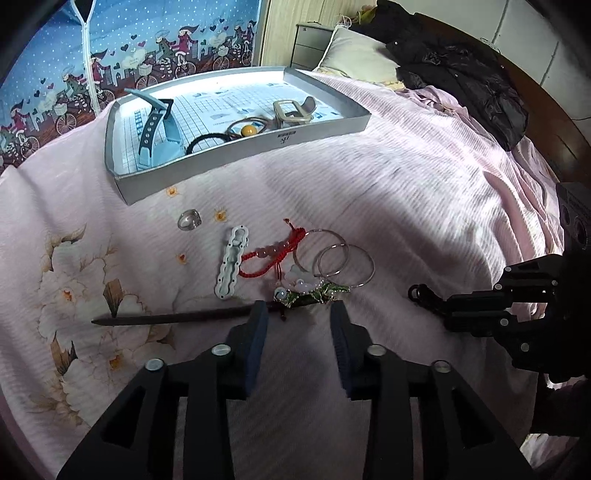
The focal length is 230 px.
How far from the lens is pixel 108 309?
11.6cm

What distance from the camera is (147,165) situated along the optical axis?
17.3 cm

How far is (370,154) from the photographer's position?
0.278 metres

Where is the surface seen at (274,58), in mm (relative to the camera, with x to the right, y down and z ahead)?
(-123, -1071, 941)

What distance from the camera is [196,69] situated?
678mm

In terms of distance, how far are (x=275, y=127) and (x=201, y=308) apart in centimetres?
24.3

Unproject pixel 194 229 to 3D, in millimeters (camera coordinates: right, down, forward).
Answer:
(-86, -16, 177)

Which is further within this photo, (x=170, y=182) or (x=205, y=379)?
(x=170, y=182)

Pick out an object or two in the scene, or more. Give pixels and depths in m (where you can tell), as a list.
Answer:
- red cord bracelet (267, 259)
- pillow (356, 55)
- grey tray (241, 157): 0.224 m
- silver ring (189, 220)
- white clip (233, 262): 0.162 m
- dark hair stick (174, 318): 0.129 m

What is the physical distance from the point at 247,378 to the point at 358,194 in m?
0.204

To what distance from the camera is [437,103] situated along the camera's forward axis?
1.739 feet

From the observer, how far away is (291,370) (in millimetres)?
117

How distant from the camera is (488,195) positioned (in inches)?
11.11

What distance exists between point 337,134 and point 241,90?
0.665 feet

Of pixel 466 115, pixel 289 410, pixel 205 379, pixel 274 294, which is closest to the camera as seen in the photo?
pixel 205 379

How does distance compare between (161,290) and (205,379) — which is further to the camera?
(161,290)

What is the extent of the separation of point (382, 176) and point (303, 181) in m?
0.102

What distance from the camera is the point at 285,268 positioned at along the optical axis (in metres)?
0.170
